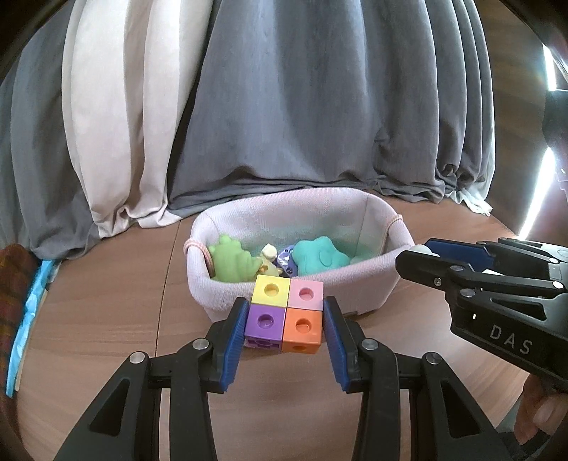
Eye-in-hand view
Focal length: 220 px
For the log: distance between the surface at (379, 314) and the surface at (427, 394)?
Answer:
~23.2 cm
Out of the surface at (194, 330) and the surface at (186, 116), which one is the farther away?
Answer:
the surface at (186, 116)
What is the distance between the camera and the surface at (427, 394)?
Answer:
Depth: 4.6 cm.
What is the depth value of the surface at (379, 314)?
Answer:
Depth: 25.9 cm.
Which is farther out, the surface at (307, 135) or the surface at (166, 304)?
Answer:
the surface at (307, 135)
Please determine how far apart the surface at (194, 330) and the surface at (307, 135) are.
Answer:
Around 45.6 cm, point to point.
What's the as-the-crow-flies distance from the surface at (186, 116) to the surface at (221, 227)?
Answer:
roughly 28.3 cm
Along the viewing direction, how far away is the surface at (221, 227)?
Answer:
That's 24.8 cm.
